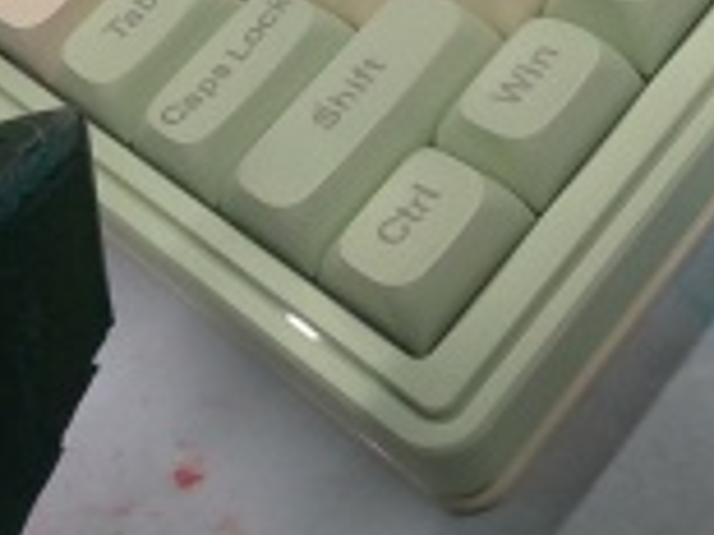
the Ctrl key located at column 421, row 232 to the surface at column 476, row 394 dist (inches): 0.8
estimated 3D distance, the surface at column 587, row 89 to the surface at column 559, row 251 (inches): 0.8
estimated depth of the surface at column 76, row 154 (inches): 4.0
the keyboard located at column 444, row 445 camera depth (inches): 4.6
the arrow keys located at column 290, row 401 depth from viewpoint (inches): not found
